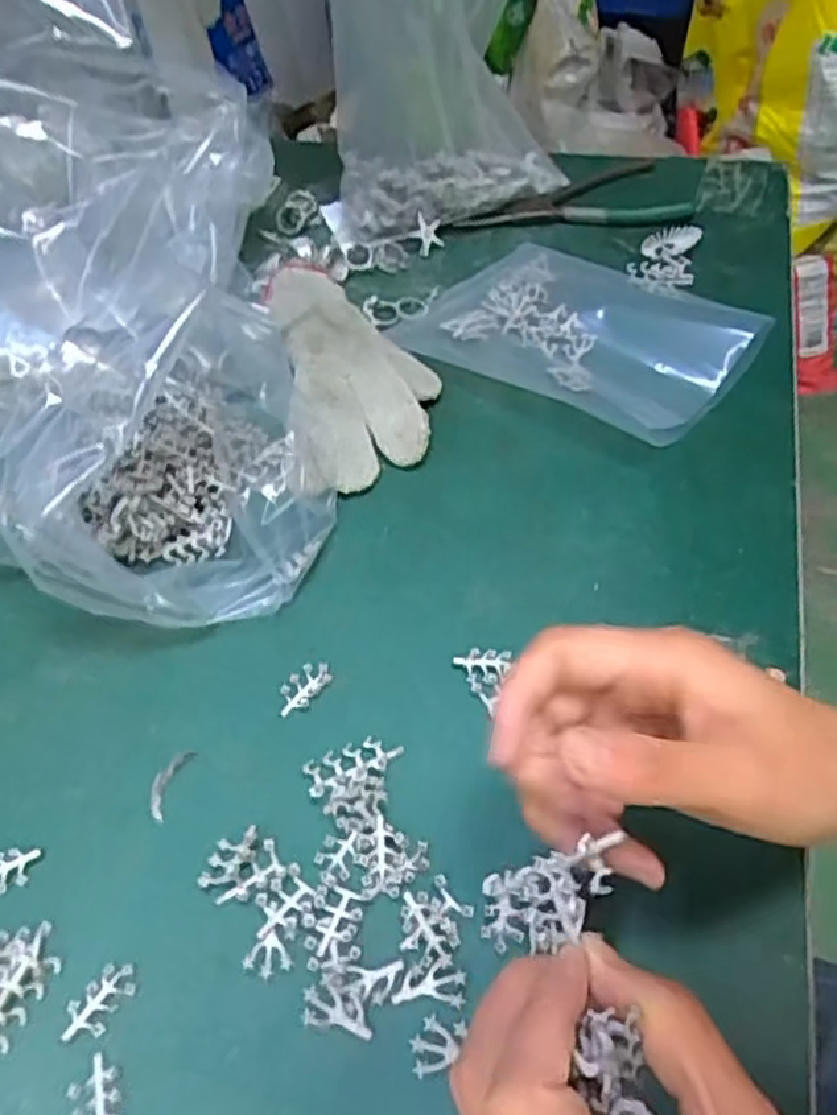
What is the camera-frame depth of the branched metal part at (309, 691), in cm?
38.8
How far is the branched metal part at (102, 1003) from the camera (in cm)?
30.7
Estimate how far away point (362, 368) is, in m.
0.50
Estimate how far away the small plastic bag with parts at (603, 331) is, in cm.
53.7
